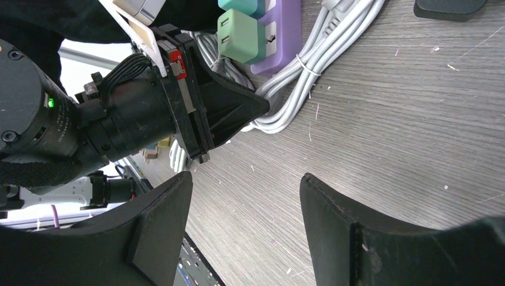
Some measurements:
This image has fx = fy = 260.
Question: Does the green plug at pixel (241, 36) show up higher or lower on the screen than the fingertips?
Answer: In the camera image, the green plug at pixel (241, 36) appears higher than the fingertips.

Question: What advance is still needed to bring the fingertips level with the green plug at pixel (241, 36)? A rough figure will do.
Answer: Something like 16 centimeters.

